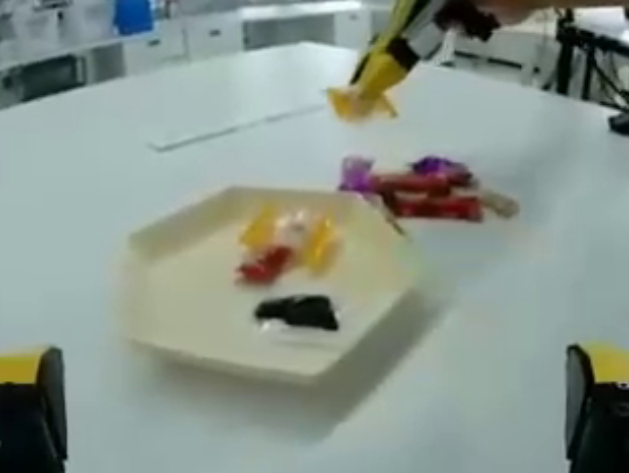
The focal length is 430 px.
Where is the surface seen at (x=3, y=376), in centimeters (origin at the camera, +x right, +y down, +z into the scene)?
(-7.3, 3.7, 7.9)

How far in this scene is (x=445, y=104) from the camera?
704mm

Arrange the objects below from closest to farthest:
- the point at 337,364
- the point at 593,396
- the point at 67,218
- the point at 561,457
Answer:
the point at 593,396, the point at 561,457, the point at 337,364, the point at 67,218

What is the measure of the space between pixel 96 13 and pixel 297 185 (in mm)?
2349

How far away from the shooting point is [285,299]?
0.936 ft

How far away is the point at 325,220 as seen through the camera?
35.8 cm

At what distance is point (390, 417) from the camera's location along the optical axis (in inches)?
8.74

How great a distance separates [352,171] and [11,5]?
6099 millimetres

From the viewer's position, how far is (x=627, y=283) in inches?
11.39

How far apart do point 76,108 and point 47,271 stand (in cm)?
61.2

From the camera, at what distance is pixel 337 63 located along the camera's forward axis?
1015 millimetres

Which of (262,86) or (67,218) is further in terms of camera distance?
(262,86)

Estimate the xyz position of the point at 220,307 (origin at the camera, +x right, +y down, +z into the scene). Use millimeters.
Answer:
(-65, 51, 293)

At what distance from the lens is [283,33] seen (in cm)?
313.6

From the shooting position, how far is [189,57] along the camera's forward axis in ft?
7.71

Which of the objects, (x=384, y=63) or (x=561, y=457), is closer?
(x=561, y=457)

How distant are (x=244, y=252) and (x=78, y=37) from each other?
2.42m

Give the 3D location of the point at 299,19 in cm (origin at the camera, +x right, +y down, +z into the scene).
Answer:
(-11.9, -168.7, 305.2)

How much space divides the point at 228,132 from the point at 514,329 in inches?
19.06

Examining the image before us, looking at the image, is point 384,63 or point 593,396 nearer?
point 593,396

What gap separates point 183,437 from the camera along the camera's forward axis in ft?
0.69

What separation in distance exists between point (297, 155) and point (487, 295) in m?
0.31

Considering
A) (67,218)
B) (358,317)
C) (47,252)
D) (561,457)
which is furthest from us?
(67,218)
